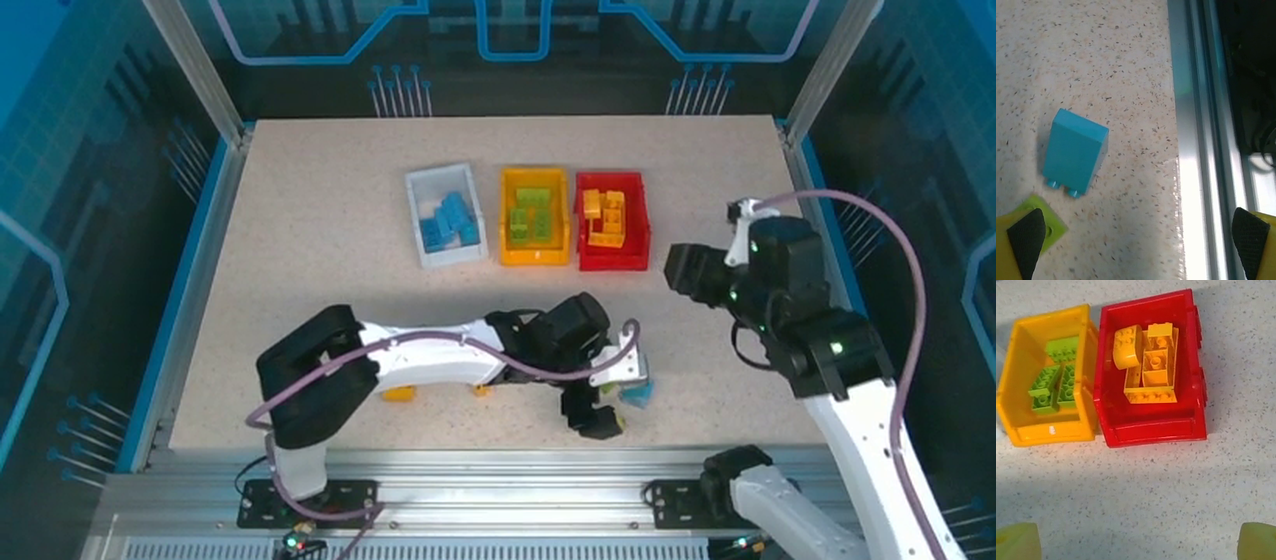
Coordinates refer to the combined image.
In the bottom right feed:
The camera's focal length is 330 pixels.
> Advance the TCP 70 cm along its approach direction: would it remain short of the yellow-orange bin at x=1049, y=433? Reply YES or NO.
NO
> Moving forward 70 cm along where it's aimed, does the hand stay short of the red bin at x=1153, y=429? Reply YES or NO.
NO
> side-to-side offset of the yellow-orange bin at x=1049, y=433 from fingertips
11.1 cm left
